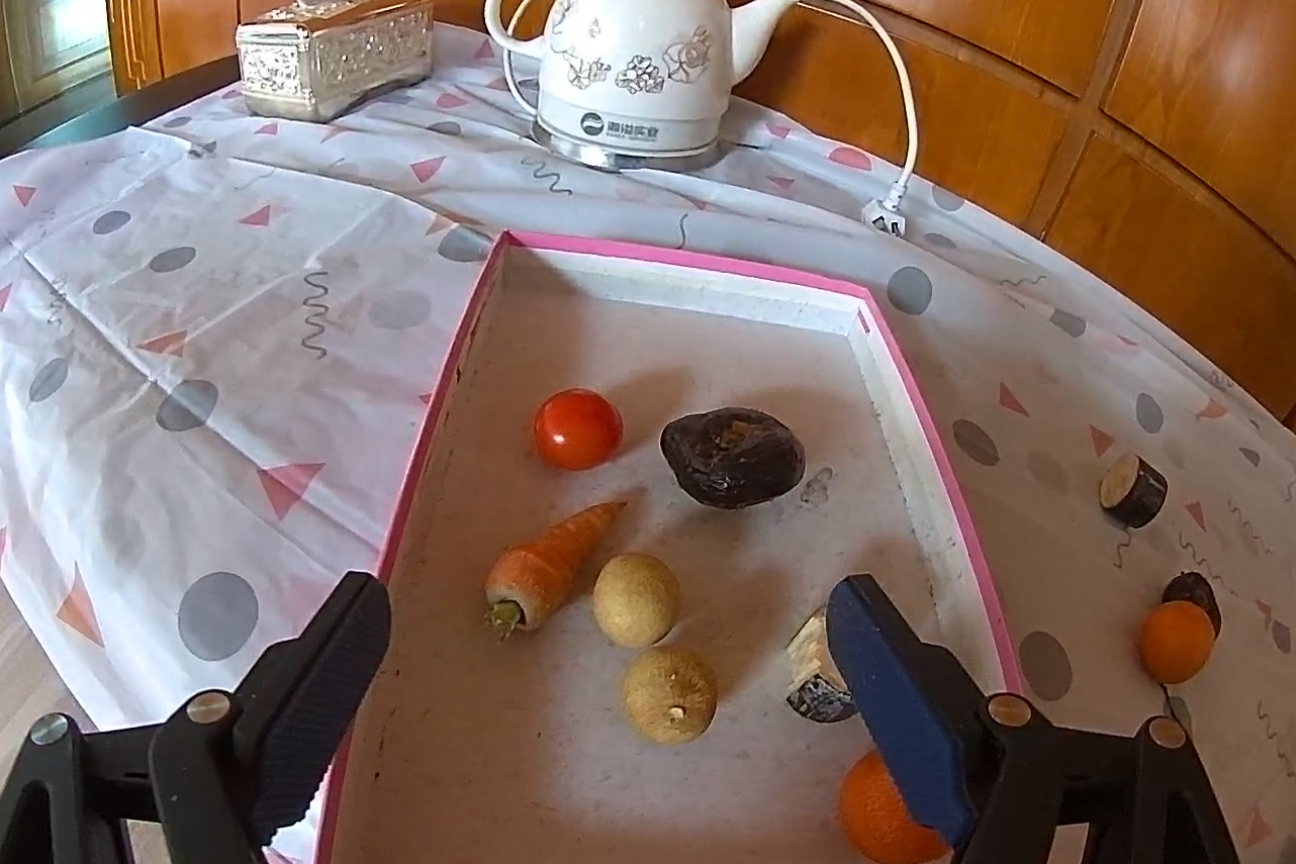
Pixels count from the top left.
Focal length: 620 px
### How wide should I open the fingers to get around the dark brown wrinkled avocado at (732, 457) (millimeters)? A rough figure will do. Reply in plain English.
It's about 45 mm across.

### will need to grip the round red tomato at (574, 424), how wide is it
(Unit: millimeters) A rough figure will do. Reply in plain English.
It measures about 30 mm.

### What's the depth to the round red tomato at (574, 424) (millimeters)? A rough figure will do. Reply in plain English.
Estimated at 208 mm.

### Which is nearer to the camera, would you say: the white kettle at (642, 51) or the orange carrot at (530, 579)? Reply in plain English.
That's the orange carrot.

